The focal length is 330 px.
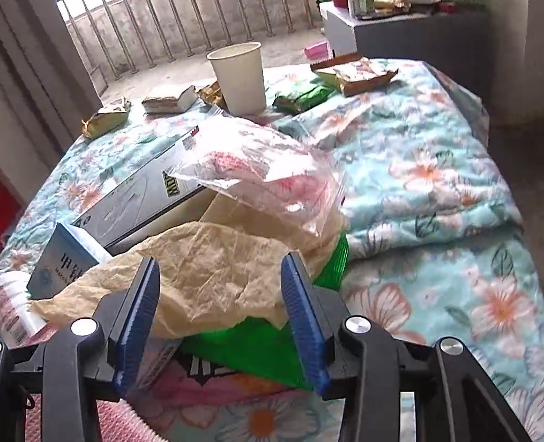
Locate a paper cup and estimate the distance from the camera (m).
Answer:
(237,75), 0.382 m

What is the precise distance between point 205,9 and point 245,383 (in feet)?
7.62

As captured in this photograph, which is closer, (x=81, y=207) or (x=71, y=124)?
(x=81, y=207)

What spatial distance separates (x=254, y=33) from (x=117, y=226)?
224.2 centimetres

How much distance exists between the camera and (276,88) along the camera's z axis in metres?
0.46

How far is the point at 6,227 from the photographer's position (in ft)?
3.39

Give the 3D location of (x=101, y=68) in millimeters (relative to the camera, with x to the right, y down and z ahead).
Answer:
(-1288, -1168, 2086)

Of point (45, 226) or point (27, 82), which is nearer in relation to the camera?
point (45, 226)

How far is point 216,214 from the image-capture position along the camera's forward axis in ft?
0.73

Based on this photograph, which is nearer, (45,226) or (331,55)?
(45,226)

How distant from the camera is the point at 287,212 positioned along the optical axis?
21.9 centimetres

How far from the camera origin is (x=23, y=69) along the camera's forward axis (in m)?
0.95

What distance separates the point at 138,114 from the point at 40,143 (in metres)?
1.10

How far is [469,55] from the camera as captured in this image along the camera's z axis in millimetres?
946

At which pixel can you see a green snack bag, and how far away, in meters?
(265, 343), 0.199 meters

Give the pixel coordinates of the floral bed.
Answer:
[424, 173]

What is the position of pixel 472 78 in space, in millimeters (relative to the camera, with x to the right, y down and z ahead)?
(808, -510, 1020)

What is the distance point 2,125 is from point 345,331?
1.50 meters

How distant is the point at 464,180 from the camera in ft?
0.90

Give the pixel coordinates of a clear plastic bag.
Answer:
(265,173)

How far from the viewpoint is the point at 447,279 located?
23.0cm
